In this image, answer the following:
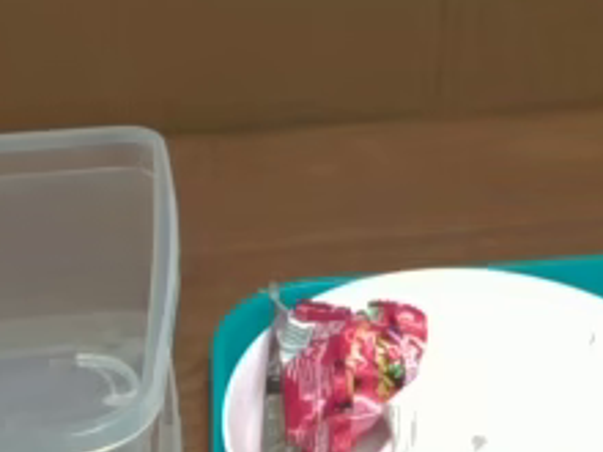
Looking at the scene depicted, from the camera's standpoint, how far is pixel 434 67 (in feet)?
2.012

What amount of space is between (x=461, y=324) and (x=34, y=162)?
19.2cm

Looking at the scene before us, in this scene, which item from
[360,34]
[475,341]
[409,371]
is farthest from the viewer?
[360,34]

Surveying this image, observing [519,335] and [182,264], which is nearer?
[519,335]

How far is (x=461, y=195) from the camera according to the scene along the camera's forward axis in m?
0.526

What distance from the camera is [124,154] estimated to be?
350 millimetres

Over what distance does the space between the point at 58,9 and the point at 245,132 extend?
145 millimetres

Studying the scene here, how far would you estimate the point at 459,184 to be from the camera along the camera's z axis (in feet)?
1.760

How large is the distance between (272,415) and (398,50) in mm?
352

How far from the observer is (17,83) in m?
0.593

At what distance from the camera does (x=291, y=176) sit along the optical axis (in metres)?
0.554

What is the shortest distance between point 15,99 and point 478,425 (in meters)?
0.401

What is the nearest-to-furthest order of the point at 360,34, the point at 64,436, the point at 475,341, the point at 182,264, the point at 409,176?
1. the point at 64,436
2. the point at 475,341
3. the point at 182,264
4. the point at 409,176
5. the point at 360,34

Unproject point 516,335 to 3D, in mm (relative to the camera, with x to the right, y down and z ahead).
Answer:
(93, 48, 384)

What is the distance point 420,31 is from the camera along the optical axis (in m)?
0.599

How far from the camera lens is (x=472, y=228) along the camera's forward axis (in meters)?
0.492

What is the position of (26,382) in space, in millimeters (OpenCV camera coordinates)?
(-116, 66, 377)

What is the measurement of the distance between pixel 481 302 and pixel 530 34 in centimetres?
28.0

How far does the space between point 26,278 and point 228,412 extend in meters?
0.114

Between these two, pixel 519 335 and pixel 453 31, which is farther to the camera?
pixel 453 31

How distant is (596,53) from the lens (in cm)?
62.1

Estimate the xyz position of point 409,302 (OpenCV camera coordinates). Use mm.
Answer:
(47, 33, 383)

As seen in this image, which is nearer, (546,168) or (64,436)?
(64,436)
